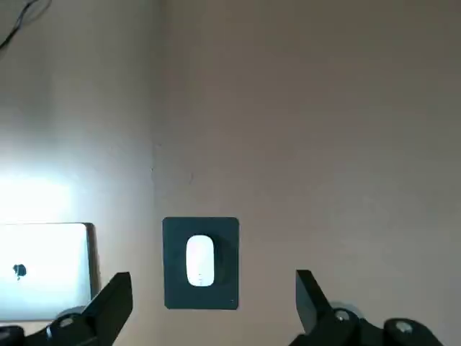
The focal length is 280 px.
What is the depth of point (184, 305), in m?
0.617
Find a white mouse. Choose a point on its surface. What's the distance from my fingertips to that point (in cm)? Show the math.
Where the fingertips would meet: pixel (216, 272), depth ≈ 15.6 cm
White mouse: pixel (200, 246), depth ≈ 57.9 cm
Ahead = object depth - fingertip depth = 57.9 - 15.6 = 42.3 cm
Right of the fingertips ≈ -5.5 cm
Down from the fingertips ≈ 9.6 cm
Distance = √(ahead² + right² + down²) = √(42.3² + (-5.5)² + 9.6²) = 43.7 cm
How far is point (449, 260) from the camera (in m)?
0.588
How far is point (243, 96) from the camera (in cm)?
57.0
